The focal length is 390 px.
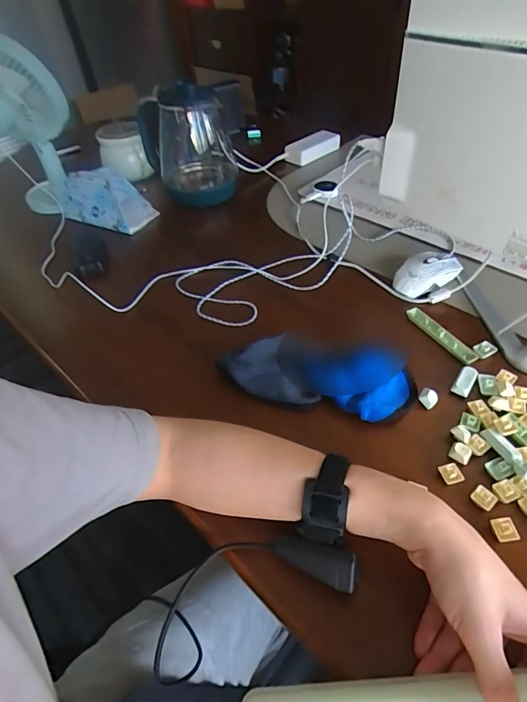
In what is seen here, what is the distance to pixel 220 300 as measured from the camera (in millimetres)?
597

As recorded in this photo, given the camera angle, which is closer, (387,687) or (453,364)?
(387,687)

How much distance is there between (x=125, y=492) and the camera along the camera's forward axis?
317mm

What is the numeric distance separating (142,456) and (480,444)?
338 mm

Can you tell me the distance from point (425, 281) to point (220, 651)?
0.576 meters

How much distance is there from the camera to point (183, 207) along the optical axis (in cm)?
80.0

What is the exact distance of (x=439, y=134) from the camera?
1.538ft

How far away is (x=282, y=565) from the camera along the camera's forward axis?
0.345 m

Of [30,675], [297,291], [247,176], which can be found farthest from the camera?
[247,176]

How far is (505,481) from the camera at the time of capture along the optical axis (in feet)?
1.236

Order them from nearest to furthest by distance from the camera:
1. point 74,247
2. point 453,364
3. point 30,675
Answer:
1. point 30,675
2. point 453,364
3. point 74,247

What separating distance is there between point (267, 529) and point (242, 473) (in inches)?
2.47

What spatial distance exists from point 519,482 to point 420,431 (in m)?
0.099

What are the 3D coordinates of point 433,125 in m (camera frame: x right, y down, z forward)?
(0.201, -0.267, 0.460)

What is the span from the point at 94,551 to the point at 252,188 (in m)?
1.062

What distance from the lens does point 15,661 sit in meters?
0.233

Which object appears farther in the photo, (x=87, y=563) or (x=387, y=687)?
(x=87, y=563)

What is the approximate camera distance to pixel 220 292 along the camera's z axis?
0.600 m

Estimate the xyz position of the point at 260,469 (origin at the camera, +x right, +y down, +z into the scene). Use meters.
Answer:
(-0.002, 0.099, 0.326)

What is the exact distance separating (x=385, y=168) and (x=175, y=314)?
0.365m

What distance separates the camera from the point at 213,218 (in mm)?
804

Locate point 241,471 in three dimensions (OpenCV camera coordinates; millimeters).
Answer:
(-18, 101, 327)

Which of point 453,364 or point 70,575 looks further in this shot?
point 70,575
